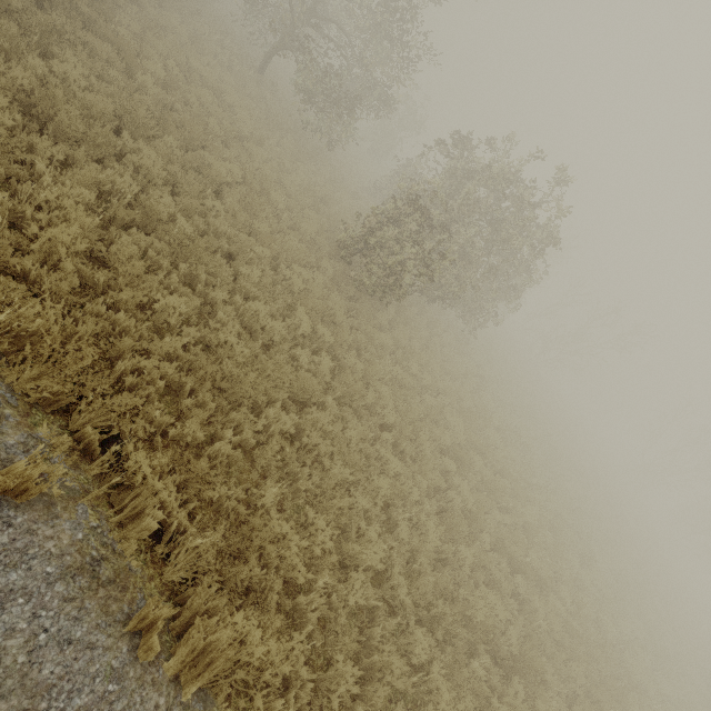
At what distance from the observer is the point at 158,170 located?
6930 millimetres

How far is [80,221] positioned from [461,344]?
1682 cm

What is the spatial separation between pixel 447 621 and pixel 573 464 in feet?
70.2

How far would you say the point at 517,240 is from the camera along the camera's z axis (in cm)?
1304

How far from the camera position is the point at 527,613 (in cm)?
832

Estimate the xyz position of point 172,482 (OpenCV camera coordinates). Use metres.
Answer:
(-2.04, 1.42, 3.97)

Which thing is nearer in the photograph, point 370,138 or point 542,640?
point 542,640

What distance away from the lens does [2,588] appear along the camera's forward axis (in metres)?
2.55

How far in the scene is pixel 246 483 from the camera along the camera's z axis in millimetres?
5109

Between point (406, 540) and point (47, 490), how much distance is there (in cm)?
560

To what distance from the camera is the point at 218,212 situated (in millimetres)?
8188

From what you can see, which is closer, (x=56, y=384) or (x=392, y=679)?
(x=56, y=384)

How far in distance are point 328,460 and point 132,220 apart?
5.43 meters

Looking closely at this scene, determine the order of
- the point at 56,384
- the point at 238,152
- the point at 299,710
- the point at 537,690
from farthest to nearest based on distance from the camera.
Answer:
the point at 238,152 > the point at 537,690 > the point at 299,710 > the point at 56,384

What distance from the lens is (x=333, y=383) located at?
775 centimetres

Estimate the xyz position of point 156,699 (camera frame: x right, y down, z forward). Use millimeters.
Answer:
(-1598, 2756, 2850)

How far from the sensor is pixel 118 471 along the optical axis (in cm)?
378

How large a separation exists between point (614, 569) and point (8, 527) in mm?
21418

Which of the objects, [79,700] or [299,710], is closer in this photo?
[79,700]

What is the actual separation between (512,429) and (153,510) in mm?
16832

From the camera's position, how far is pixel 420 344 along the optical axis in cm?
1393

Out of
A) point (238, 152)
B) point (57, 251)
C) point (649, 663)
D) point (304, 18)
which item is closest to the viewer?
point (57, 251)

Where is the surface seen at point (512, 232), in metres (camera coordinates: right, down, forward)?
(5.68, -4.43, 12.84)
